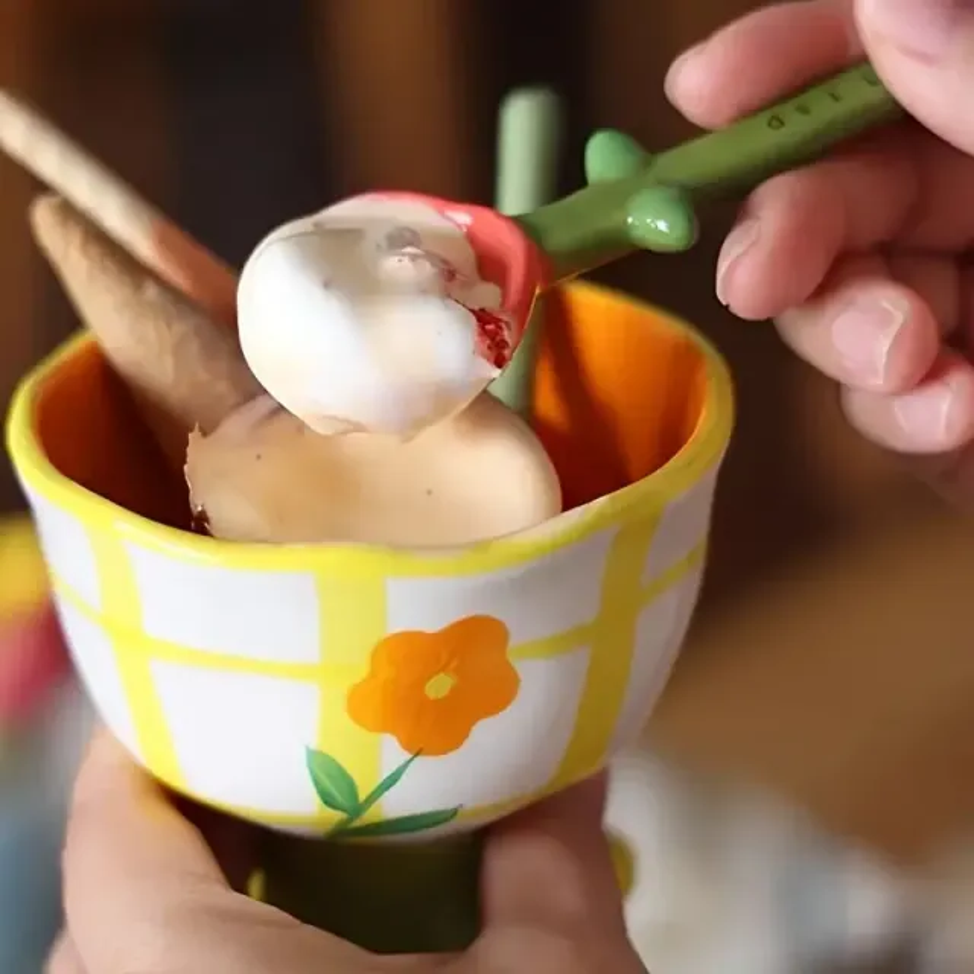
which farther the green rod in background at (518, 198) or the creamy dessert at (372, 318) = green rod in background
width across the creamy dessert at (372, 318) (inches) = 1.5
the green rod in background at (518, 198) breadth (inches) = 0.3
